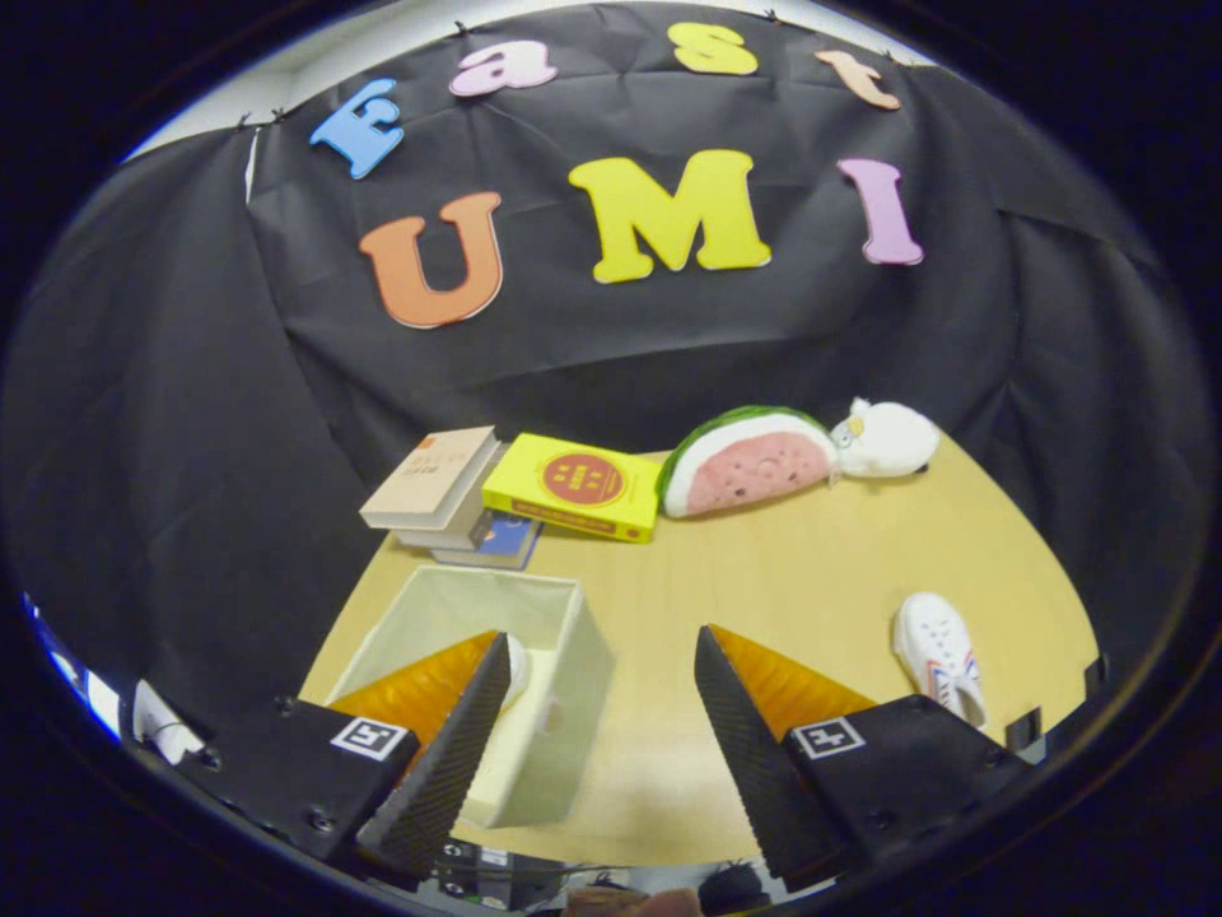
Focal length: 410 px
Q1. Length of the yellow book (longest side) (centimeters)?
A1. 26.1cm.

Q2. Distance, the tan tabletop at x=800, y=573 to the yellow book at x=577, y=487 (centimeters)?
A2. 35.6cm.

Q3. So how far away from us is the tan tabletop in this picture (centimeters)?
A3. 49.2cm.

